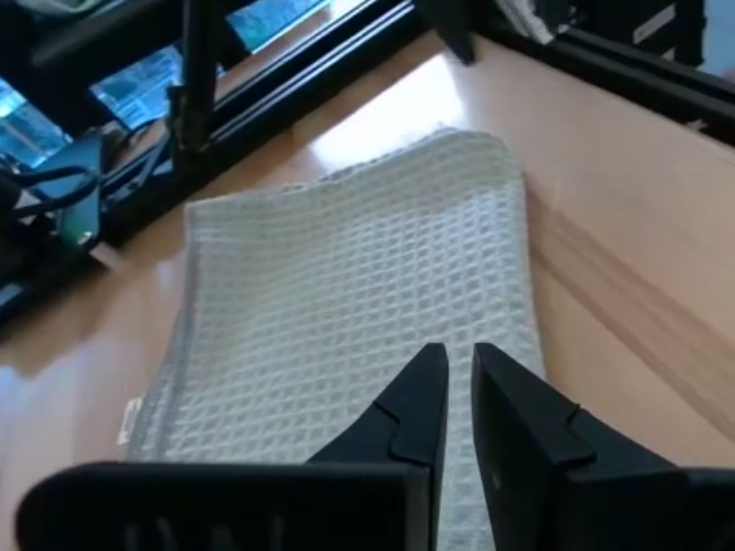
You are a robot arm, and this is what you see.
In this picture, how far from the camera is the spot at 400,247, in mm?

roughly 236 millimetres

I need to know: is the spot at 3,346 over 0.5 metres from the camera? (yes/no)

no

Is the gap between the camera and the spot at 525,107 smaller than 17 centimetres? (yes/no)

no

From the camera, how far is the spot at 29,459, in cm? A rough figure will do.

roughly 28 centimetres

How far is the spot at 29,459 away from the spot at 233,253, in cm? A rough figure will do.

roughly 15 centimetres

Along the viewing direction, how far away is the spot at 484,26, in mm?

roughly 325 millimetres

